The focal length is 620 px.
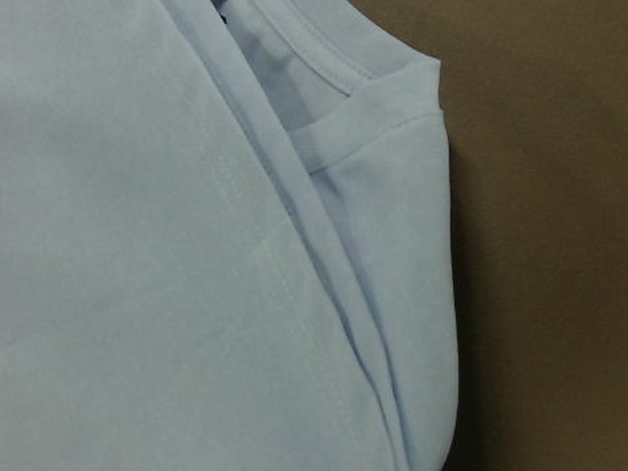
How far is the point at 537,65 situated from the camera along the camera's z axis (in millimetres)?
210

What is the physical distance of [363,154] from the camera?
0.214 metres

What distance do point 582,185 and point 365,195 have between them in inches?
2.91

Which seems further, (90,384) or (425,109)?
(90,384)

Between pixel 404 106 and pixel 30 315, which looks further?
pixel 30 315

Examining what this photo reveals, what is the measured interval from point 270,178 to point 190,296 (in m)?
0.051

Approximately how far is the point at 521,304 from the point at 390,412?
6.2cm

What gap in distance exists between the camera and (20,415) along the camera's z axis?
24.1 cm

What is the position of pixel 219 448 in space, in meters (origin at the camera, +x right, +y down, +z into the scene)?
(-0.032, 0.072, 0.216)

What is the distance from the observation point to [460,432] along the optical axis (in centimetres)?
21.2

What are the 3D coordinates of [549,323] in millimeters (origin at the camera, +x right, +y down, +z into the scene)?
(79, 30, 206)

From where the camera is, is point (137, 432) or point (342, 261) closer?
point (342, 261)

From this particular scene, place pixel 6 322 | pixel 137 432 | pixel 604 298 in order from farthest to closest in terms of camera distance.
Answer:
1. pixel 6 322
2. pixel 137 432
3. pixel 604 298

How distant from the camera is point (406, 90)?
21.3cm

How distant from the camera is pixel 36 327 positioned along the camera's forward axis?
0.800ft

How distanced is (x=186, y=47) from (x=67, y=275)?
96 mm

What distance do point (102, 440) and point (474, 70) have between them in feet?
0.612

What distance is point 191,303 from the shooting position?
0.225 meters

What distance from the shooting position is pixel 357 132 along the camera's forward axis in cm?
21.7

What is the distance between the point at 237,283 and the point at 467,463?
9.9 centimetres

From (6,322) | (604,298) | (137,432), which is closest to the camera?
(604,298)

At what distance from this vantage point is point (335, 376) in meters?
0.198

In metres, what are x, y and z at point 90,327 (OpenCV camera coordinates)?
(-0.082, 0.034, 0.237)
